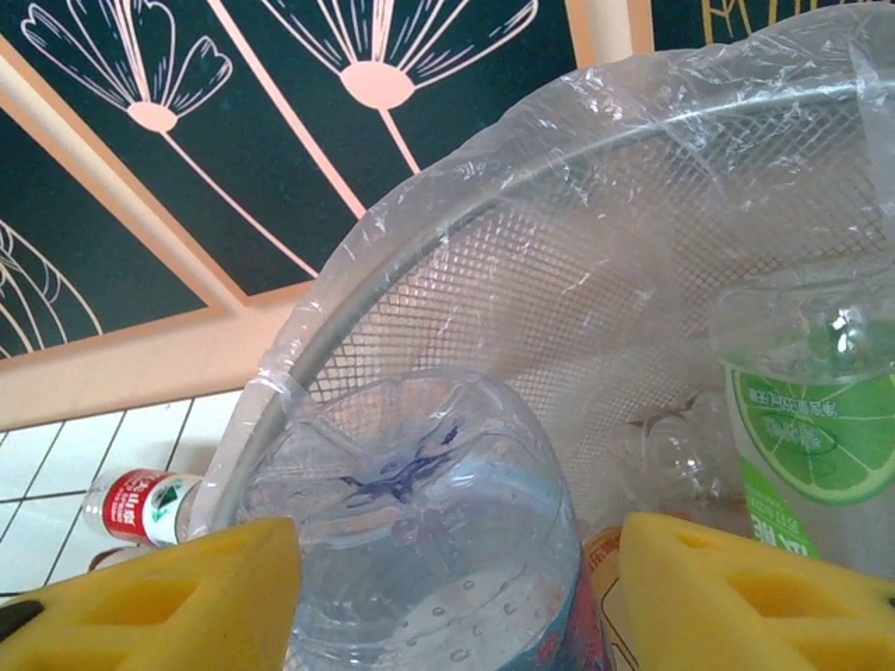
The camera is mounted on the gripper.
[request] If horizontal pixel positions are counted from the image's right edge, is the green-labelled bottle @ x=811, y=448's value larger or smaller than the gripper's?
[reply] Smaller.
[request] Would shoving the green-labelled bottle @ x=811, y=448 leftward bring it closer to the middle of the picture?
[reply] Yes.
